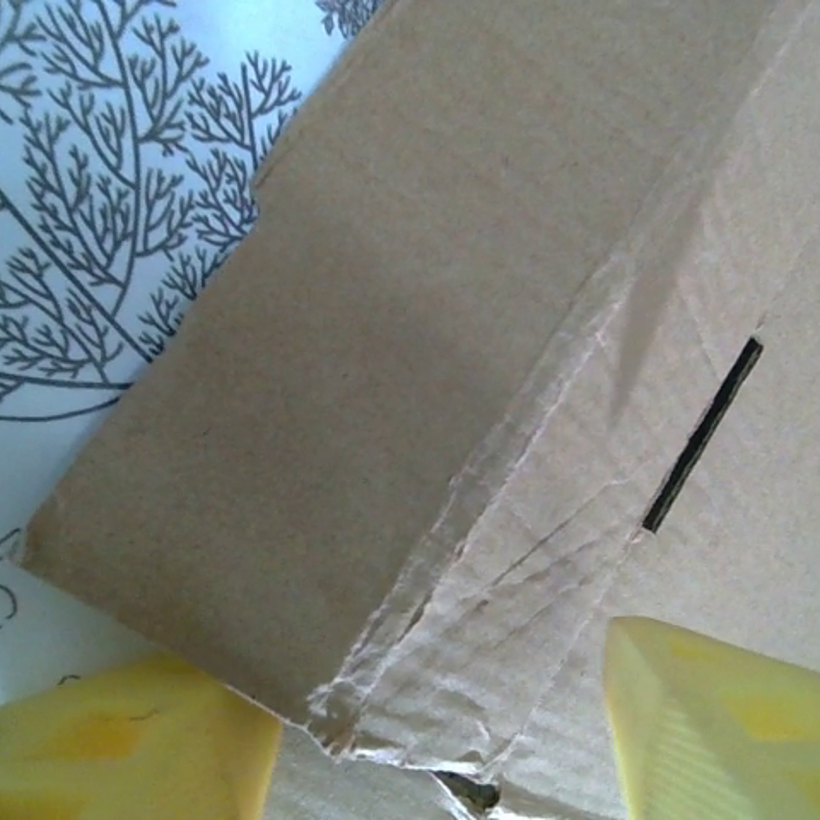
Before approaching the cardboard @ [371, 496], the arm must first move 0.9 cm to the left and 2.5 cm up.
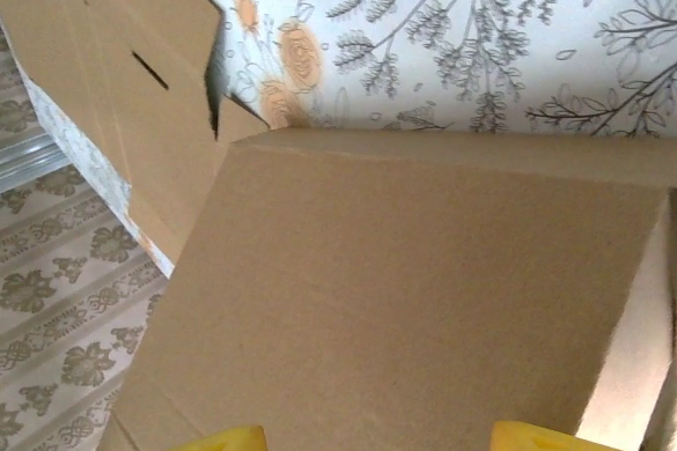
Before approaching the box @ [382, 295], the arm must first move 0.2 cm to the right and 0.9 cm up.
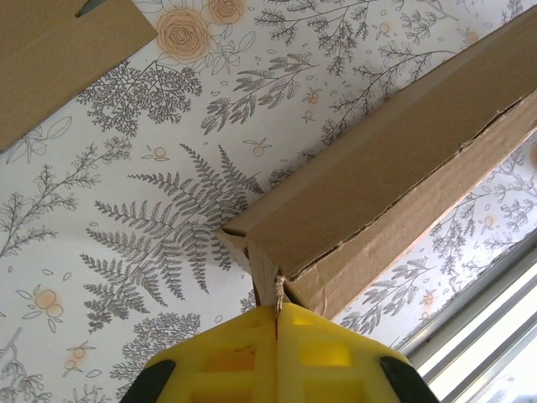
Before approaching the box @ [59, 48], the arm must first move 14.6 cm to the left and 7.0 cm up.
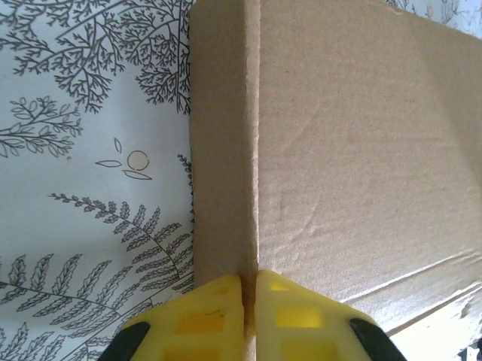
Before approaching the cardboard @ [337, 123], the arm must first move 3.9 cm to the right and 3.8 cm up.
